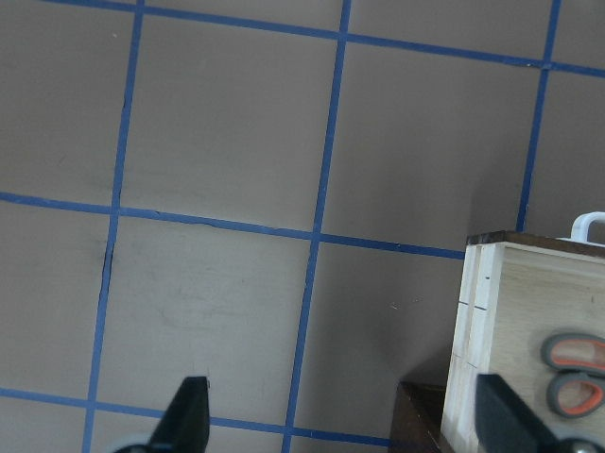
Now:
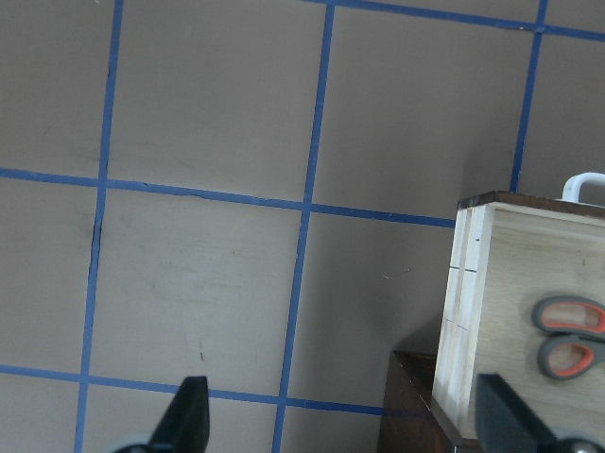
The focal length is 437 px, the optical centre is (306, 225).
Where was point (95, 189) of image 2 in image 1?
[107, 216]
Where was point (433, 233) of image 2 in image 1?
[441, 264]
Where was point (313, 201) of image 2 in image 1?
[322, 231]
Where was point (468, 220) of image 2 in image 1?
[477, 257]
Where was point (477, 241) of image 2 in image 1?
[487, 279]
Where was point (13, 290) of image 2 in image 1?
[24, 315]
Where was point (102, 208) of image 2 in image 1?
[114, 235]
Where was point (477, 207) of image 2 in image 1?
[487, 244]
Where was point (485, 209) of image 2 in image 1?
[495, 247]
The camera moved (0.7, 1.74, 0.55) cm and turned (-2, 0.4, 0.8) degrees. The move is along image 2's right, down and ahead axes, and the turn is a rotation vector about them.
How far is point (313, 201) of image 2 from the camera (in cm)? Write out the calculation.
In image 1: (322, 231)
Lens distortion: small
With the camera's turn undone = (322, 231) rotated by (2, -0.4, -0.8) degrees = (319, 216)
Parallax in y = 216 − 201 = 15 px
Pixels from centre = 216 − 225 = -9 px
Depth = (focal length × move down − pixels from centre × move ahead) ÷ parallax = (437 × 1.74 − (-9) × 0.55) ÷ 15 = (760.38 − (-4.95)) ÷ 15 = 765.33 ÷ 15 = 51.0 cm
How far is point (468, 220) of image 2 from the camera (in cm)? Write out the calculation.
In image 1: (477, 257)
Lens distortion: small
With the camera's turn undone = (477, 257) rotated by (2, -0.4, -0.8) degrees = (474, 239)
Parallax in y = 239 − 220 = 19 px
Pixels from centre = 239 − 225 = 14 px
Depth = (focal length × move down − pixels from centre × move ahead) ÷ parallax = (437 × 1.74 − 14 × 0.55) ÷ 19 = (760.38 − 7.7) ÷ 19 = 752.68 ÷ 19 = 39.6 cm
